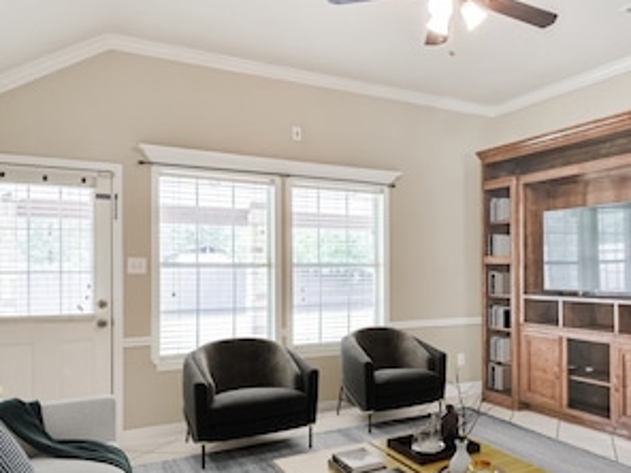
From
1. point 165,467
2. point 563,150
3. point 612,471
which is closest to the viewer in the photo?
point 612,471

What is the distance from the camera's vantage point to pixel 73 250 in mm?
4849

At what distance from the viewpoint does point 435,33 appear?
3.26 m

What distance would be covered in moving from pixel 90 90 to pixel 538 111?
12.8ft

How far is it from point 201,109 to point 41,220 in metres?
1.44

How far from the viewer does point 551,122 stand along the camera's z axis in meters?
5.40

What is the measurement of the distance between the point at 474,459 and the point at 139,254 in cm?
319

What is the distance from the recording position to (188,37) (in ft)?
16.0

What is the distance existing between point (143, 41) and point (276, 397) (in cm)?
293

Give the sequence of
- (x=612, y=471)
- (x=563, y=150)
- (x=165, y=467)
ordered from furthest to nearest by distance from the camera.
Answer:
1. (x=563, y=150)
2. (x=165, y=467)
3. (x=612, y=471)

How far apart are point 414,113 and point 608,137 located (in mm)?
2066

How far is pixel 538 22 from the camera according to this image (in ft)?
10.0

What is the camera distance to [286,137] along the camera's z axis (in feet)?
17.8

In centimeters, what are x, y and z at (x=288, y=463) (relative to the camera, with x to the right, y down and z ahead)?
(-11, 122, 314)

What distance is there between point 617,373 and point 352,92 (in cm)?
350

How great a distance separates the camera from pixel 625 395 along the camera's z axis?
4009 mm

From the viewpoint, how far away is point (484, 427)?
4.63 m

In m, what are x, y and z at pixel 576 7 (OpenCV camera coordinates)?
(1.77, -1.56, 3.70)

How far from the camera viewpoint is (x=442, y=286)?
584 cm

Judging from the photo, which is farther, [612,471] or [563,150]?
[563,150]

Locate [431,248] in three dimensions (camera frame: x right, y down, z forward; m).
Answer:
(1.22, 0.13, 5.83)

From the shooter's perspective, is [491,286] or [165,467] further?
[491,286]

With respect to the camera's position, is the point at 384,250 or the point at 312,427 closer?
the point at 312,427
